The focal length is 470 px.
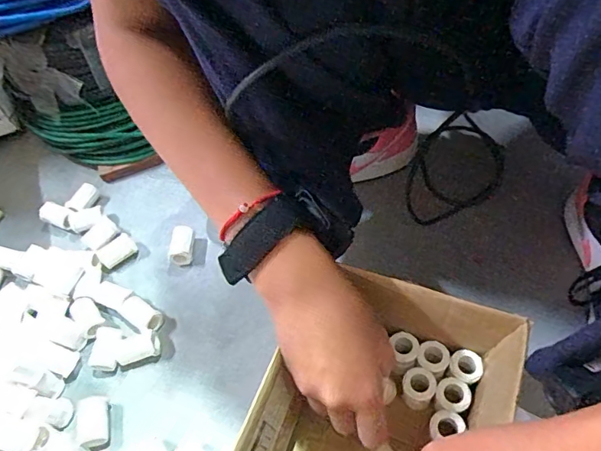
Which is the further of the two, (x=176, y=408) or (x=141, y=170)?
(x=141, y=170)

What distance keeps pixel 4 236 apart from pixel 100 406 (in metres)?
0.273

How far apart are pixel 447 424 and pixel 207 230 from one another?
1.071ft

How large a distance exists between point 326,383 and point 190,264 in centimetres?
27.0

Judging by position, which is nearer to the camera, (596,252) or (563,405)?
(563,405)

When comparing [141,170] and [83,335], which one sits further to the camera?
[141,170]

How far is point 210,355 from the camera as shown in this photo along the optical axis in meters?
0.456

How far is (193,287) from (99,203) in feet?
0.628

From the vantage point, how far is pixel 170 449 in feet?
1.324

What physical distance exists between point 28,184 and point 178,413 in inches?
15.77

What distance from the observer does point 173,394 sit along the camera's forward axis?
1.436 feet

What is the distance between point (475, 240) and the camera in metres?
0.501

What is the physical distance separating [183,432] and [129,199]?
30.8 centimetres

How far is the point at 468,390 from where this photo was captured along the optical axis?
37.0 cm

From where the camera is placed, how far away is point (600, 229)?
0.391 meters

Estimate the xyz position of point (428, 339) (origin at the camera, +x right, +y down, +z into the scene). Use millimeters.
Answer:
(108, 96, 398)

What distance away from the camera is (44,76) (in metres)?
0.525

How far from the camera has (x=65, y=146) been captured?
2.005ft

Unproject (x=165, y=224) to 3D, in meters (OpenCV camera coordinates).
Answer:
(-0.160, -0.001, 0.559)

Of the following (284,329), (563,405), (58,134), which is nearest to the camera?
(563,405)

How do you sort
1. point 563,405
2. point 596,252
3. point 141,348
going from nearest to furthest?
point 563,405 < point 596,252 < point 141,348

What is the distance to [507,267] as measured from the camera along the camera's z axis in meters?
0.479

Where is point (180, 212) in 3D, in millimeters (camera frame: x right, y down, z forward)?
(-145, -16, 570)
